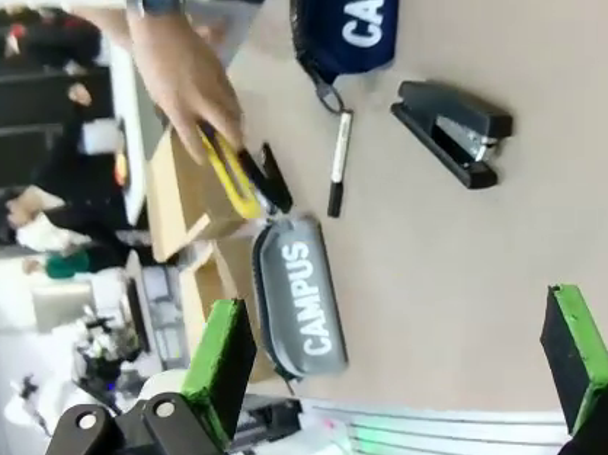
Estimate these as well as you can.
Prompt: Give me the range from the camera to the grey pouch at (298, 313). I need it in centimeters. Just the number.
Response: 67.7

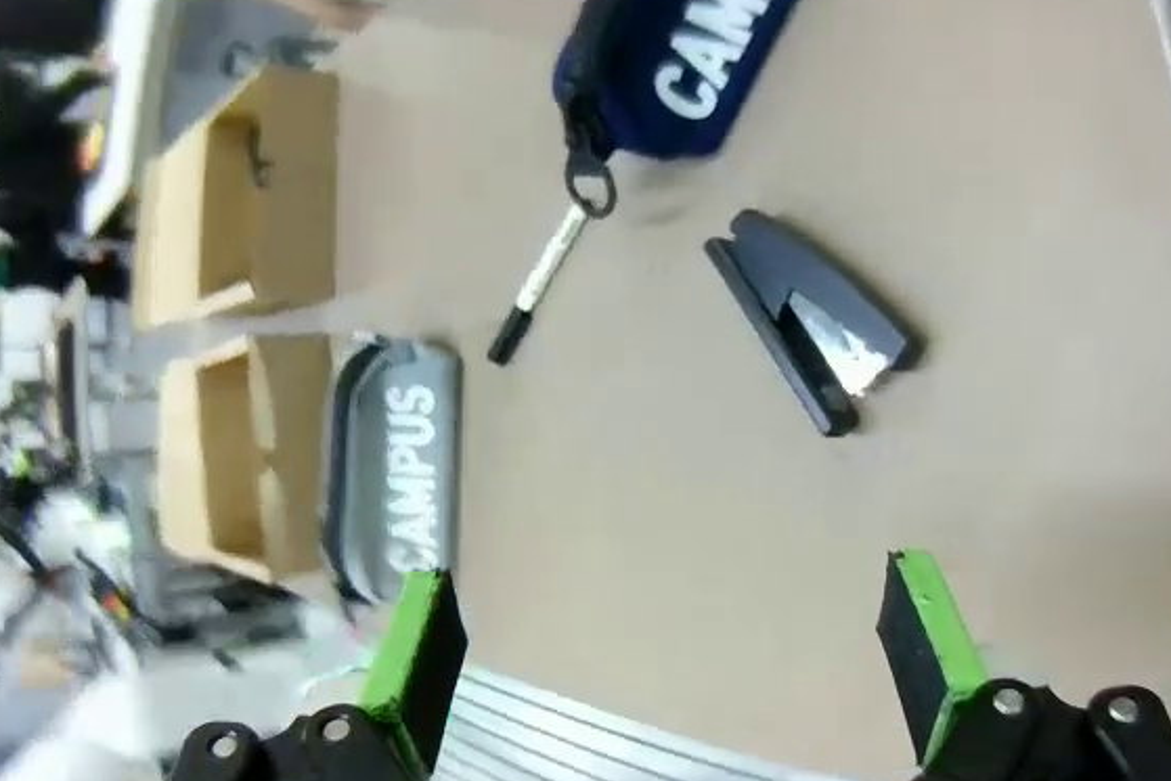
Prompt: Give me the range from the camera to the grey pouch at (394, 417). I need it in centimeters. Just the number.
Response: 56.8

